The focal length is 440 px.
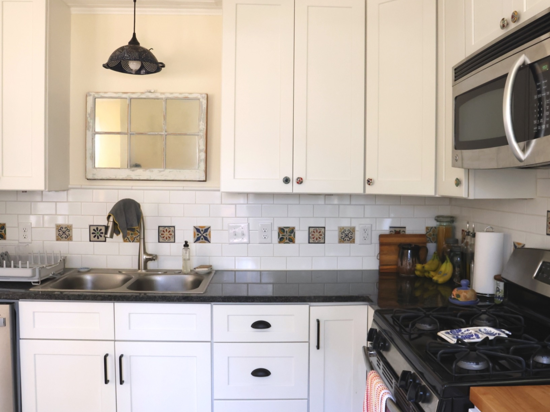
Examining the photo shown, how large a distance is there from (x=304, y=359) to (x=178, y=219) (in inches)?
44.3

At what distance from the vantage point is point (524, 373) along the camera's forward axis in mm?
1199

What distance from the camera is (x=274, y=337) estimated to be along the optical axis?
213 centimetres

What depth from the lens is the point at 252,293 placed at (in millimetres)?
2141

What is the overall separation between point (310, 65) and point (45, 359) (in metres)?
1.98

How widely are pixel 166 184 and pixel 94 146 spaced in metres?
0.49

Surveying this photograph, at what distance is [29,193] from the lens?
8.82 ft

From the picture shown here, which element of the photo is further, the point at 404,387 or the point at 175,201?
the point at 175,201

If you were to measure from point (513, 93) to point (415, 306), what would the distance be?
99cm

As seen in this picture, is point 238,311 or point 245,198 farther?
point 245,198

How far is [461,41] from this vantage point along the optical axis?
6.18 feet

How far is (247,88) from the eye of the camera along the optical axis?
2295 mm

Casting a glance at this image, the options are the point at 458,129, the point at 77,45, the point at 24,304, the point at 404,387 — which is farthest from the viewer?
the point at 77,45

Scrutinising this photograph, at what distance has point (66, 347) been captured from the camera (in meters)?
2.16

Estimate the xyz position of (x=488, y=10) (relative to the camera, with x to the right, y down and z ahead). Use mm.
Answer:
(798, -731, 1625)

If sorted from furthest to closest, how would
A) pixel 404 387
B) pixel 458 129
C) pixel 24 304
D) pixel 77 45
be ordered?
pixel 77 45, pixel 24 304, pixel 458 129, pixel 404 387

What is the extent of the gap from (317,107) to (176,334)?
1.35 metres

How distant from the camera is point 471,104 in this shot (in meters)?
1.70

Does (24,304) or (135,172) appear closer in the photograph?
(24,304)

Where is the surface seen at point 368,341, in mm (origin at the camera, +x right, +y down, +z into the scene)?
(378, 549, 1778)

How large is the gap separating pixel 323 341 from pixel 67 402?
1293 mm

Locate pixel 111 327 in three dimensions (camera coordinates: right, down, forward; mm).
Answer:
(-793, 592, 2151)

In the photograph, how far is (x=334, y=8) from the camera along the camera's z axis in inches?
89.9
